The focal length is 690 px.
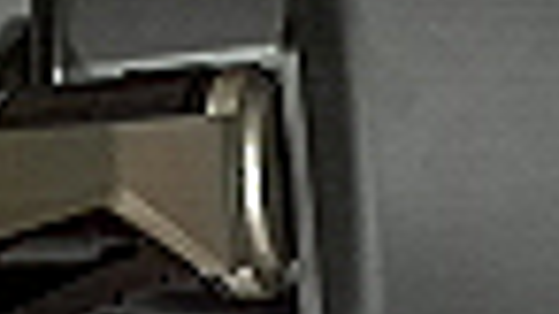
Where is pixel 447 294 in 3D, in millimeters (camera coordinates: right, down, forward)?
(86, 70, 374)

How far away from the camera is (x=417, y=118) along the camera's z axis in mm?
379

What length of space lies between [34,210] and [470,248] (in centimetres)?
24.1

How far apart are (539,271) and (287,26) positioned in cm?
18.4

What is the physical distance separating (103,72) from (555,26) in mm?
288

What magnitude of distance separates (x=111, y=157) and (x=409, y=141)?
0.592 feet

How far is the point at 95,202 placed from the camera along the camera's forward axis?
249 millimetres

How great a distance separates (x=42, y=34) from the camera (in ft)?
1.56

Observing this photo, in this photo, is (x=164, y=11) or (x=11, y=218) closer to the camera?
(x=11, y=218)

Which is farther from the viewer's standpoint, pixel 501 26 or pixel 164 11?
pixel 164 11

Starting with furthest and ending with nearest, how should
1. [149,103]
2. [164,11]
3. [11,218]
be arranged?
[164,11] → [149,103] → [11,218]

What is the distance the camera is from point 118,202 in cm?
26.6

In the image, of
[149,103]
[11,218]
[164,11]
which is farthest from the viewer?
[164,11]

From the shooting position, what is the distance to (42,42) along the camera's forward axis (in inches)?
18.69

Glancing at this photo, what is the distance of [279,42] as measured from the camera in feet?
1.40

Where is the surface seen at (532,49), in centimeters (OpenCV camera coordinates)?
(13.3, -5.8, 37.1)

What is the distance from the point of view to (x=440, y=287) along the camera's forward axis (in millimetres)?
375

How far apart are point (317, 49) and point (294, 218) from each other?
0.10 meters

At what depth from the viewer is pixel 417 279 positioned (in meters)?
0.38

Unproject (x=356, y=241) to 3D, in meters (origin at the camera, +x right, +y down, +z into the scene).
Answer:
(0.040, 0.044, 0.380)

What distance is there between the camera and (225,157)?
0.33 m

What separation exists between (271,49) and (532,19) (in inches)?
5.93

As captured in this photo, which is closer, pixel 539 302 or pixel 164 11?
pixel 539 302
